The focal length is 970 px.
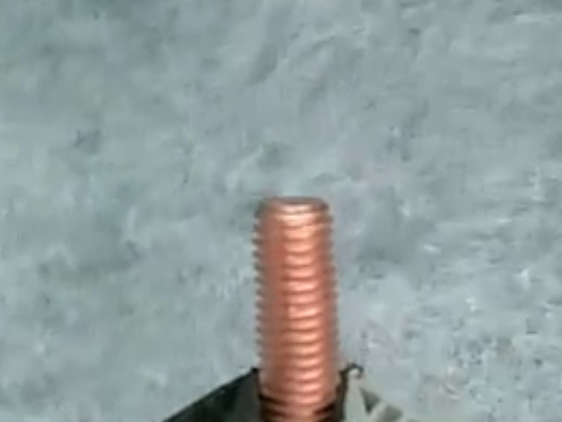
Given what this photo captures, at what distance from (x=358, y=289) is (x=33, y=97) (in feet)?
0.218

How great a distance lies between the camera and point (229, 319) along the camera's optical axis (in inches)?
7.05

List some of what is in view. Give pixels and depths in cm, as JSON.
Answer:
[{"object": "copper bolt", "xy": [298, 287], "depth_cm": 12.2}]

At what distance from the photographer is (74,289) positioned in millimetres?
179

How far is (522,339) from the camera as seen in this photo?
0.178m

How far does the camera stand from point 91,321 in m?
0.180

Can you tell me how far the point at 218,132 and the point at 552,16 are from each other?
6.0 cm

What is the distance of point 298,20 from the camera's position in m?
0.165

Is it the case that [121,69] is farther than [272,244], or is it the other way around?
[121,69]

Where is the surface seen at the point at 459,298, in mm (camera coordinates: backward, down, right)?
(-176, 16, 33)

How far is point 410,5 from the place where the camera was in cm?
16.4

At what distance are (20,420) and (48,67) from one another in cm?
6.7

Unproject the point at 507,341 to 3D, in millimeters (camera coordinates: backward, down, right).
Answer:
(-178, 24, 42)

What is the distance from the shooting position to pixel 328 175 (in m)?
0.171

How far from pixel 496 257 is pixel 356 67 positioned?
42 millimetres

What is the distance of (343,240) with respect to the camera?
17.4 cm

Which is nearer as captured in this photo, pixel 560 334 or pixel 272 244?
pixel 272 244
